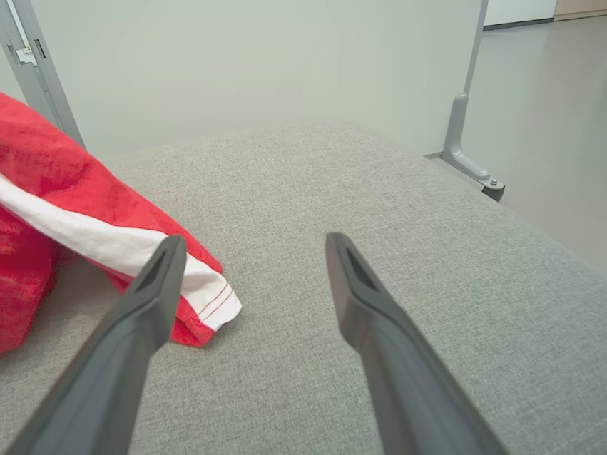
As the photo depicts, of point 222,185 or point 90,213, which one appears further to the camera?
point 222,185

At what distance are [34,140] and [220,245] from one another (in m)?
0.151

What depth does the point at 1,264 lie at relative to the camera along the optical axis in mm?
179

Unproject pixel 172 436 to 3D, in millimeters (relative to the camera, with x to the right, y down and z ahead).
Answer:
(-68, 111, 178)

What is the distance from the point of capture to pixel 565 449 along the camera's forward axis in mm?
205

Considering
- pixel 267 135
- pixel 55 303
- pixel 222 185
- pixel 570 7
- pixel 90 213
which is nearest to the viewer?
pixel 90 213

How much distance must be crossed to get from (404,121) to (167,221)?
89.7cm

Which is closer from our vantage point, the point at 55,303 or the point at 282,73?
the point at 55,303

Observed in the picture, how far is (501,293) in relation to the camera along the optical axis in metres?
0.265

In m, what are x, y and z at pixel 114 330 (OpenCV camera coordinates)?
(-0.039, 0.022, 0.069)

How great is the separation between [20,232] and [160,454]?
0.150 meters

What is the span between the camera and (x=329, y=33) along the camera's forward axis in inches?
31.20

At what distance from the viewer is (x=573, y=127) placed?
1433 millimetres

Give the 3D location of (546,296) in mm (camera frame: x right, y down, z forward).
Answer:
(163, 47, 267)

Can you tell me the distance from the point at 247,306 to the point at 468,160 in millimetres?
977

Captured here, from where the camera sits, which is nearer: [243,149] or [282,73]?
[243,149]

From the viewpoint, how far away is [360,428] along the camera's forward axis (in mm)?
193

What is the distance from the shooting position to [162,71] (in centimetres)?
69.9

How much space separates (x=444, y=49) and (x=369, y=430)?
0.962 m

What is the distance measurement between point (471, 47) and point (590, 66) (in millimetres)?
1681

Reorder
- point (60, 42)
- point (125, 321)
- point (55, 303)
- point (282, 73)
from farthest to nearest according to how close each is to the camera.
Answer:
point (282, 73), point (60, 42), point (55, 303), point (125, 321)

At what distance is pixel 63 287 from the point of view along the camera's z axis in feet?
0.785

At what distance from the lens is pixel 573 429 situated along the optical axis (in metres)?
0.211
